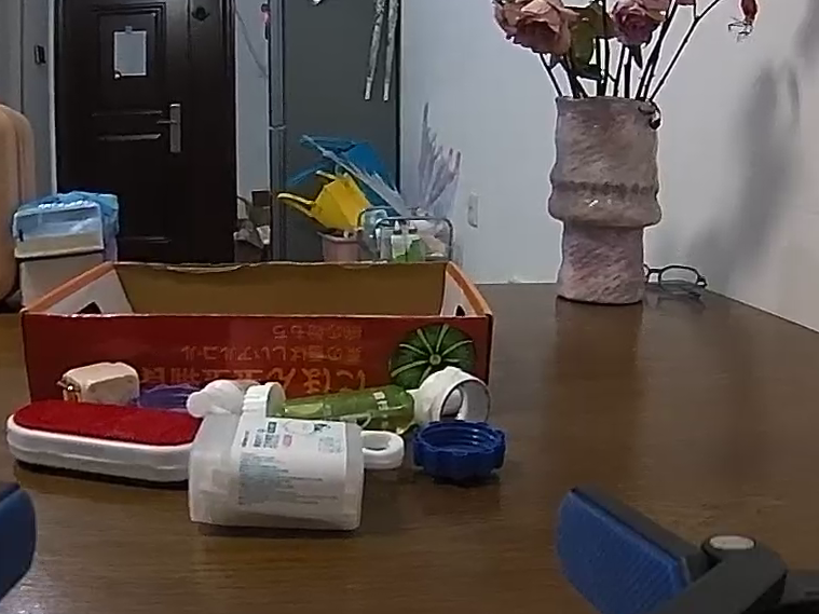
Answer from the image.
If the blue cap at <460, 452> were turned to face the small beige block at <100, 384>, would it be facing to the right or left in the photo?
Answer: left
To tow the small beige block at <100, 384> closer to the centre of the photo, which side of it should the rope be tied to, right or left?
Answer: right
